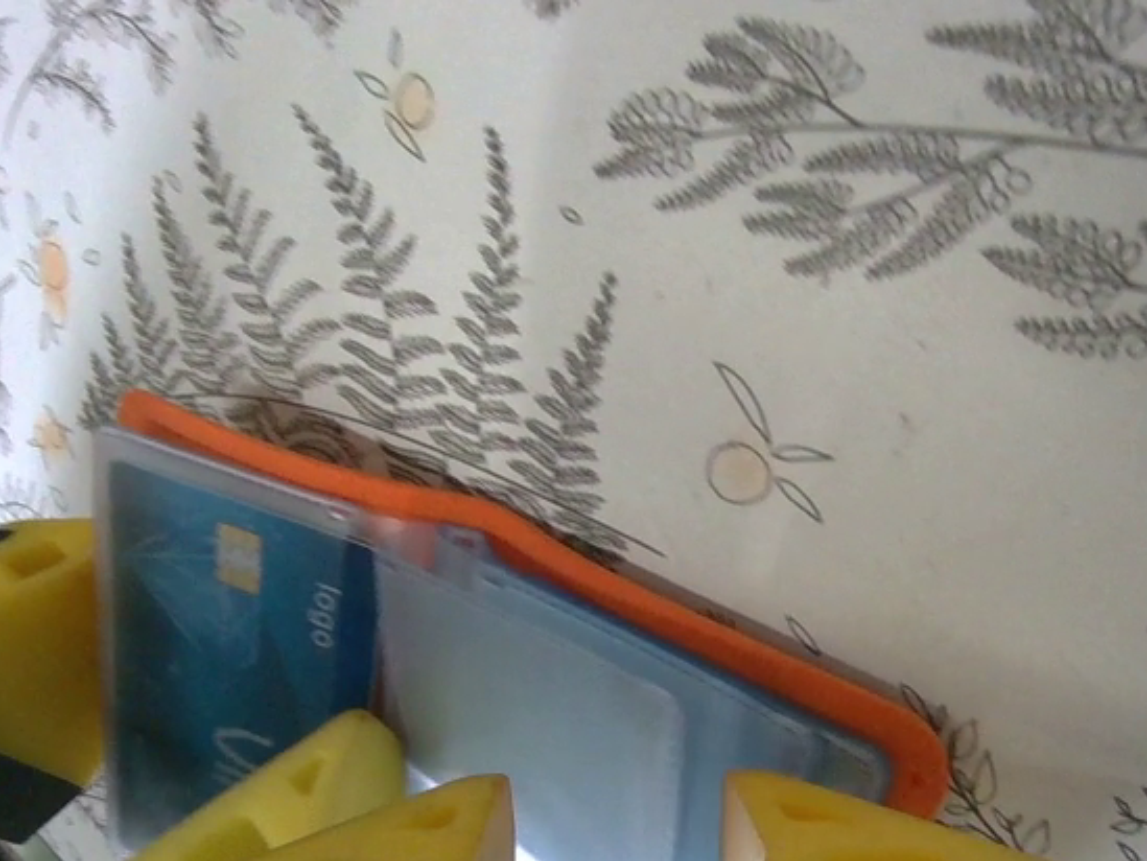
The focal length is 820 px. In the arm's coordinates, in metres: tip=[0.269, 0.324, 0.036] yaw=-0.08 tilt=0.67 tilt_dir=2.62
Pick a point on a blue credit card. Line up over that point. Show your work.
Blue credit card: pixel (247, 607)
Going straight down, the gripper lands at: (677, 764)
Offset right in the image: about -0.076 m
Offset up in the image: about 0.012 m
Image right, in the arm's axes = (cos(yaw), sin(yaw)) = (cos(-0.08), sin(-0.08)) = (0.997, -0.080)
Image up, in the arm's axes = (-sin(yaw), cos(yaw)) = (0.080, 0.997)
Move = offset right * image right + offset up * image up = -0.076 * (0.997, -0.080) + 0.012 * (0.080, 0.997) = (-0.075, 0.018) m
Goal = tip + move = (0.269, 0.324) + (-0.075, 0.018) = (0.194, 0.342) m
Length of the move = sqrt((-0.075)^2 + 0.018^2) = 0.077 m
Lined up before the move (within 0.02 m)? 0.077 >= 0.02, so no
